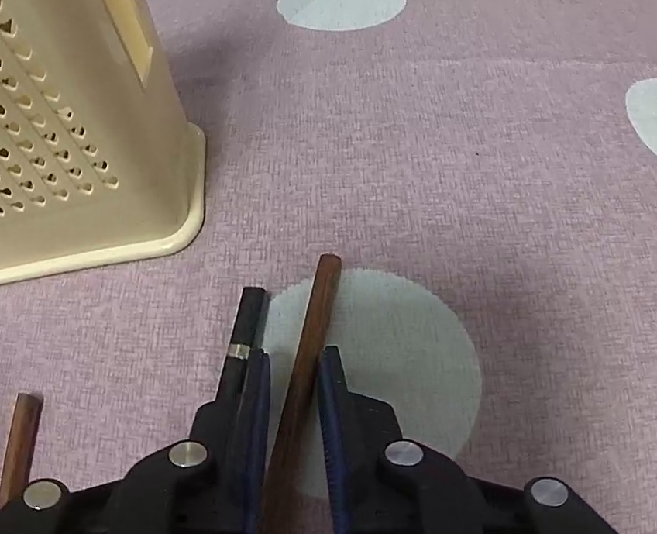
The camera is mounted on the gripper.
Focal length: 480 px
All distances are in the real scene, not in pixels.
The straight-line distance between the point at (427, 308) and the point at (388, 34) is 5.6 inches.
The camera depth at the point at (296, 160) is 6.8 inches.
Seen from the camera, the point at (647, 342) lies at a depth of 4.8 inches.
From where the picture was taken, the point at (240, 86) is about 7.8 inches away.
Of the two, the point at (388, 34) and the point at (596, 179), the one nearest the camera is the point at (596, 179).
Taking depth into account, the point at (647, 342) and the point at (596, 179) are 2.5 inches apart.
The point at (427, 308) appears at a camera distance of 5.4 inches.
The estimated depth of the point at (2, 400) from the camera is 5.2 inches.
